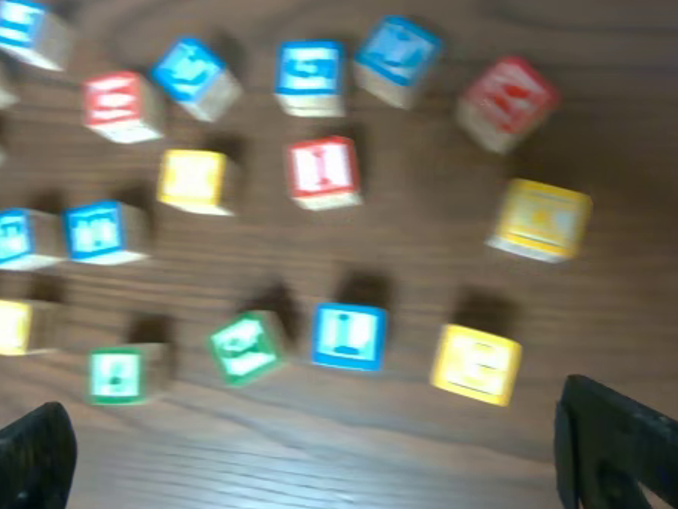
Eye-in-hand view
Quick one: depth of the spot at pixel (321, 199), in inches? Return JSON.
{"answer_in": 10.0}
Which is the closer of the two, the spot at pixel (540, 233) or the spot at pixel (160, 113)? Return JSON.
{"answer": "spot at pixel (540, 233)"}
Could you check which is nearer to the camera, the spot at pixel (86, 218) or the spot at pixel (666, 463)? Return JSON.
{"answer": "spot at pixel (666, 463)"}
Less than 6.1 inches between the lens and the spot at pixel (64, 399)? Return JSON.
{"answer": false}
